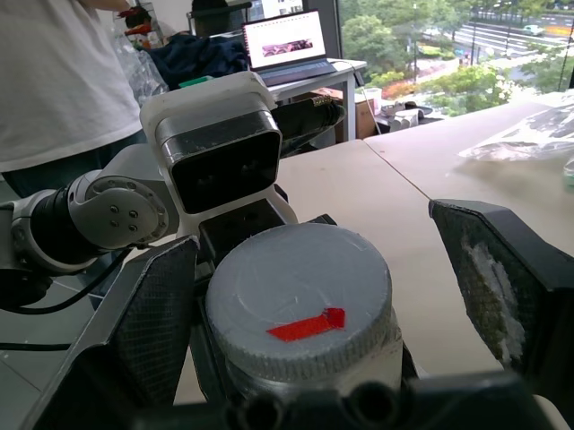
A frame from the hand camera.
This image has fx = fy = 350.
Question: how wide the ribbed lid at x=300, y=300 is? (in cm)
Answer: 5

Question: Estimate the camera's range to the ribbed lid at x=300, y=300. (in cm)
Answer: 8

